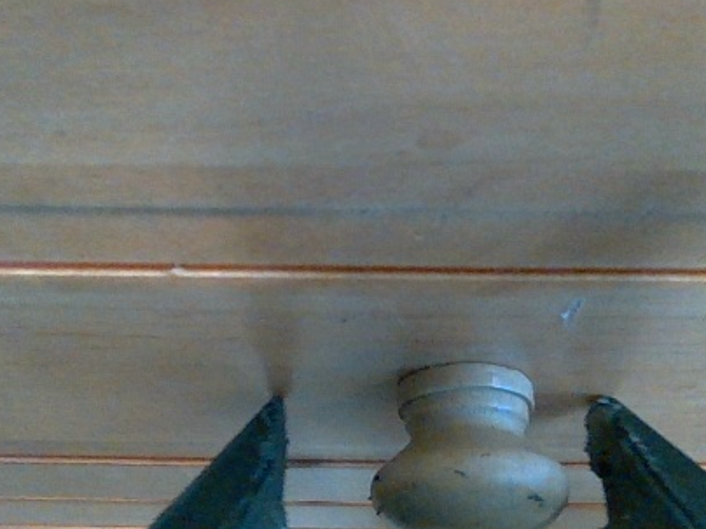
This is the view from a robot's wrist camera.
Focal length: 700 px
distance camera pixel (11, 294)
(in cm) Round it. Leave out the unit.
7
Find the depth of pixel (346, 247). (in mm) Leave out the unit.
63
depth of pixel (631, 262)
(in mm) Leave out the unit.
64
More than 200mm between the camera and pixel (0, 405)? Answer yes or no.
no
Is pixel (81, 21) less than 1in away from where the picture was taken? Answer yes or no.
no
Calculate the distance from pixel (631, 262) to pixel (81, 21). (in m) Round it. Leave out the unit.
0.05
